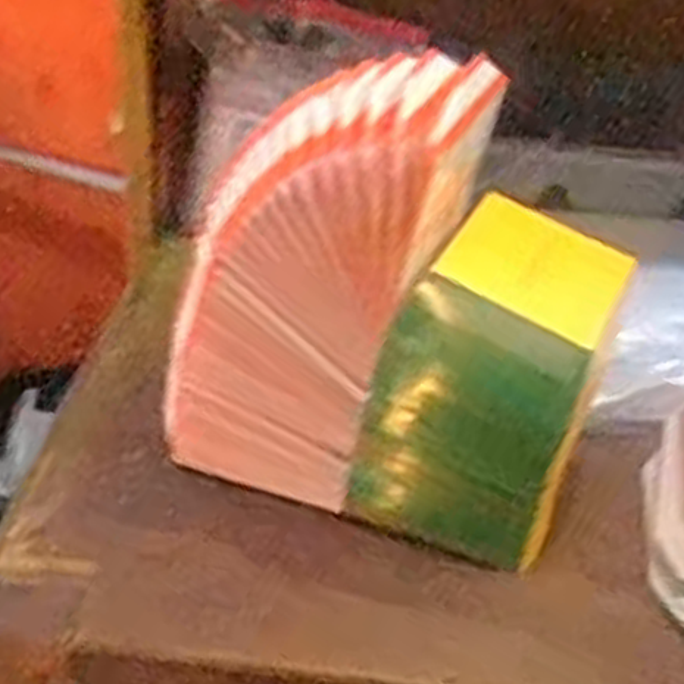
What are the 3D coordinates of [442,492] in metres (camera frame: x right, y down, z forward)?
(0.054, 0.081, 0.606)

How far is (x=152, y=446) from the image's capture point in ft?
2.248

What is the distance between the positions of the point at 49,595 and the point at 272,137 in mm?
269

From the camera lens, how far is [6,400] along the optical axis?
1350 mm

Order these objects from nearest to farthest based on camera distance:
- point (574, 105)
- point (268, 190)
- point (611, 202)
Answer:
point (268, 190), point (574, 105), point (611, 202)

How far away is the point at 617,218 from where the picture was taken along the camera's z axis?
3.025ft

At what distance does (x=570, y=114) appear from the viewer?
2.735 ft

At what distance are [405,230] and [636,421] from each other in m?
0.237

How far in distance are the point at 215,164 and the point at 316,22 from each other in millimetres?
131

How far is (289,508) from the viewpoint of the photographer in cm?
65.1

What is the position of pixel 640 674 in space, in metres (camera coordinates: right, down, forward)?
(0.149, 0.165, 0.563)

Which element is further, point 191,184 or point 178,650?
point 191,184

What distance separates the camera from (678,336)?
779mm

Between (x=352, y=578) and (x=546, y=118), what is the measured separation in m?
0.422

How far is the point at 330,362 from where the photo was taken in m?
0.594

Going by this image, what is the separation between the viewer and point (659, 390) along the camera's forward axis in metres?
0.703

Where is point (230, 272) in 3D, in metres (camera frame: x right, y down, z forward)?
(-0.060, -0.037, 0.589)

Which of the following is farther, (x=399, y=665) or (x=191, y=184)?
(x=191, y=184)

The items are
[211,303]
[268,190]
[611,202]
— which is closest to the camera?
[268,190]

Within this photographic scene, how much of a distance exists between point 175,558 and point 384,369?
163mm

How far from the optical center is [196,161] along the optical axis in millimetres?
830

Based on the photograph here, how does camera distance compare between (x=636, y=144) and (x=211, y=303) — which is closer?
(x=211, y=303)

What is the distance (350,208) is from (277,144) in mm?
57
